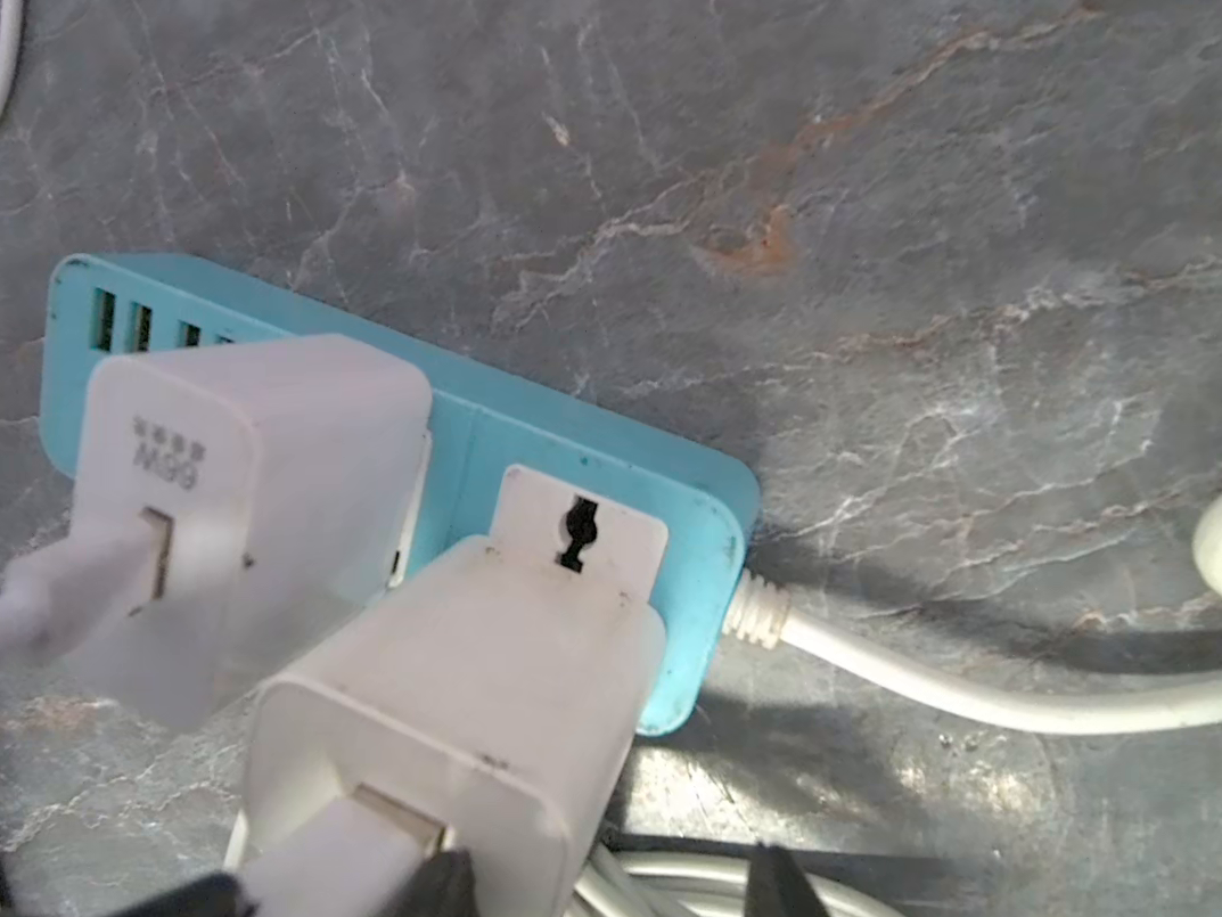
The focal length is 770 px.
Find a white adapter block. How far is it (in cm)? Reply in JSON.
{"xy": [259, 444], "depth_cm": 10.1}
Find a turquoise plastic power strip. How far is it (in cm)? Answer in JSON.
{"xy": [137, 302], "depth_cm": 15.4}
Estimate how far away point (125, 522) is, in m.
0.10
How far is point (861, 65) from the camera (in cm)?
14.2
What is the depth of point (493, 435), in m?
0.14
